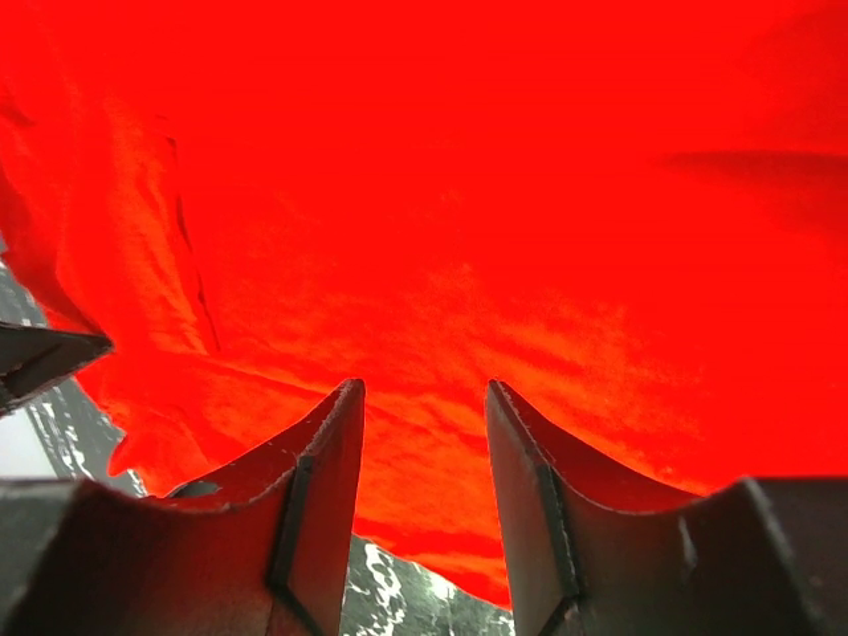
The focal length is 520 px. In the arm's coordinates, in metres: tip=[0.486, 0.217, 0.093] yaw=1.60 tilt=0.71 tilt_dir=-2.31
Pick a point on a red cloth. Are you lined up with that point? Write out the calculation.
Red cloth: at (578, 202)
Going straight down, the gripper lands at: (530, 302)
Offset right in the picture ≈ 0.016 m
Offset up in the picture ≈ 0.043 m
Picture right, in the arm's axes = (cos(yaw), sin(yaw)) = (cos(1.60), sin(1.60)) = (-0.029, 1.000)
Picture up, in the arm's axes = (-sin(yaw), cos(yaw)) = (-1.000, -0.029)
Move = offset right × picture right + offset up × picture up = 0.016 × (-0.029, 1.000) + 0.043 × (-1.000, -0.029) = (-0.043, 0.015) m
Goal = tip + move = (0.486, 0.217) + (-0.043, 0.015) = (0.443, 0.232) m
Length of the move = √((-0.043)² + 0.015²) = 0.046 m
Lined up (within 0.02 m)? 0.046 ≥ 0.02, so no
